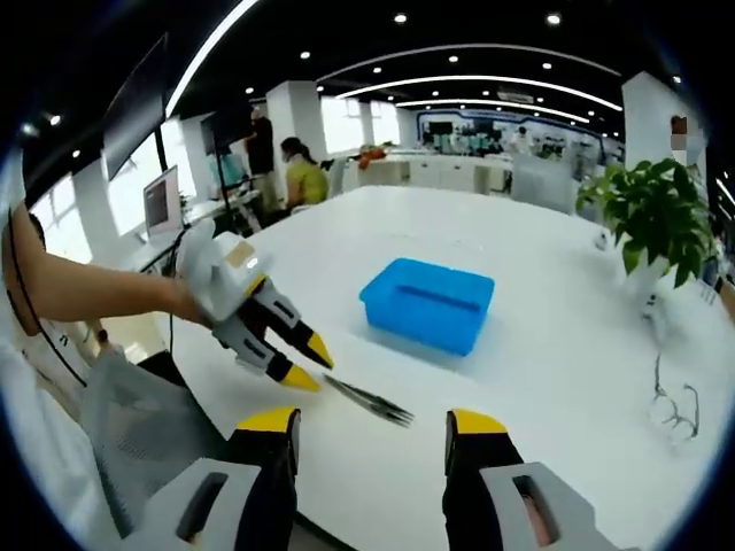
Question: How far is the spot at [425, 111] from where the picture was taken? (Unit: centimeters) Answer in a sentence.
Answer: It's about 444 centimeters away.

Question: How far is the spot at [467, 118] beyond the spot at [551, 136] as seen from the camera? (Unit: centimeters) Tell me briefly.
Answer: by 84 centimeters

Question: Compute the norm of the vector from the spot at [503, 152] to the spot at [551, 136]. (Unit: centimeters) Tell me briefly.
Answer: Roughly 127 centimeters.

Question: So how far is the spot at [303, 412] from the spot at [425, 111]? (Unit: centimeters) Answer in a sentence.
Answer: My estimate is 622 centimeters.

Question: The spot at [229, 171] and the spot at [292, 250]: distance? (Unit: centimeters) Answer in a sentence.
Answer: It comes to 136 centimeters.

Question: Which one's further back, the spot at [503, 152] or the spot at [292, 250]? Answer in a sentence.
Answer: The more distant is the spot at [503, 152].

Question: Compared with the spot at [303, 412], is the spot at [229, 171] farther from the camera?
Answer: Yes

